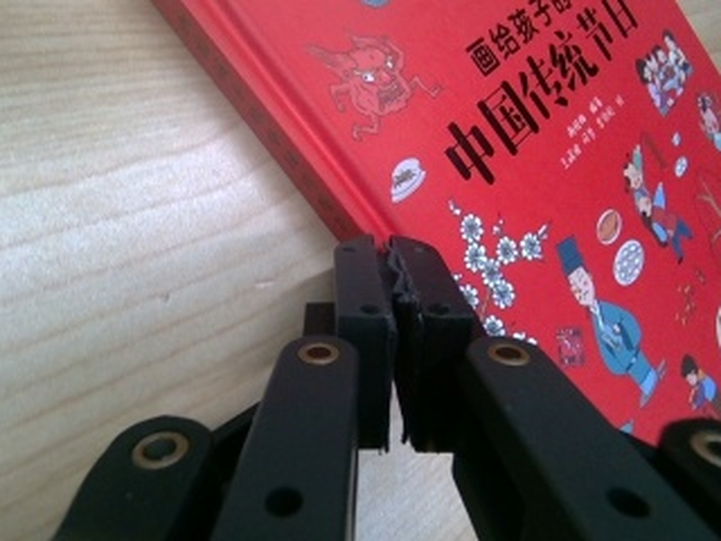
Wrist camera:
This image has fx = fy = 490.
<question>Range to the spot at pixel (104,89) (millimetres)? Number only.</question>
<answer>94</answer>
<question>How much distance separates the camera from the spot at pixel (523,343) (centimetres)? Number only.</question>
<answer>7.3</answer>
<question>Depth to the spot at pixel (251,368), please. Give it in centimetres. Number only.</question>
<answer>9.8</answer>
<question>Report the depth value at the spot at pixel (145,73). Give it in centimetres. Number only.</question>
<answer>9.9</answer>
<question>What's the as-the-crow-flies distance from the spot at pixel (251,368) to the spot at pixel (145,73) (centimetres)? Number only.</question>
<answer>6.5</answer>
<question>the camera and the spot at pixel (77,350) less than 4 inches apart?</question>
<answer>Yes</answer>
